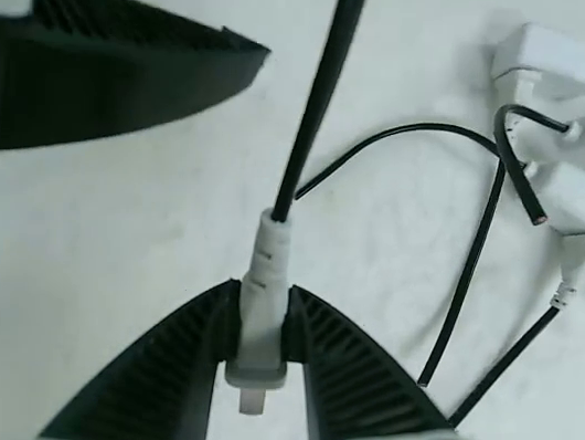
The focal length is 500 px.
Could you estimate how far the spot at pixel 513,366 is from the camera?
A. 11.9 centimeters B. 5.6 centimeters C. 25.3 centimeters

C

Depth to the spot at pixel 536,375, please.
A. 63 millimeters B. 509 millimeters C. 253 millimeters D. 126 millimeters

C

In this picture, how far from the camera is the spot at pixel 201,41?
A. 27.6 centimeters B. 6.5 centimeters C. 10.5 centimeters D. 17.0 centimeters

C

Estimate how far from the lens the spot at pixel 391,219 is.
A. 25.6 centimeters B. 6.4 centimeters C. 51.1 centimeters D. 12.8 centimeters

A

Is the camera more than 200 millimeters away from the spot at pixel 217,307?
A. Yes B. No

B

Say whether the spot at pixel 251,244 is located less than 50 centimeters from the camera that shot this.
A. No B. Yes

B

